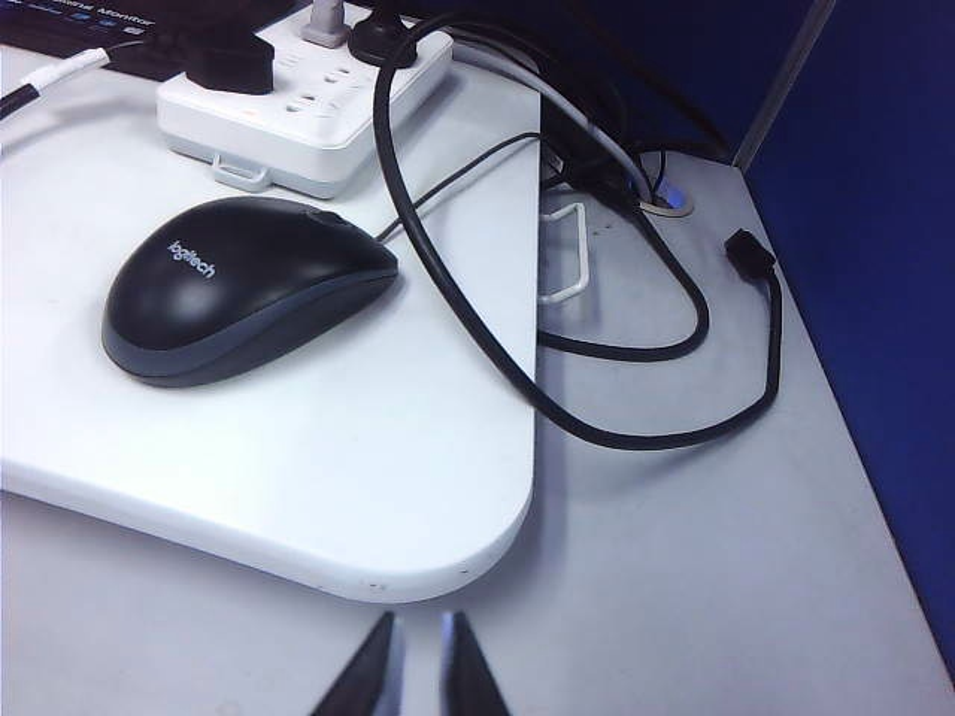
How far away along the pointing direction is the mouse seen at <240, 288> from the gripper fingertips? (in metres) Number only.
0.13

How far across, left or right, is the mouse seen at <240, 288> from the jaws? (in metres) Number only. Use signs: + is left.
0.07

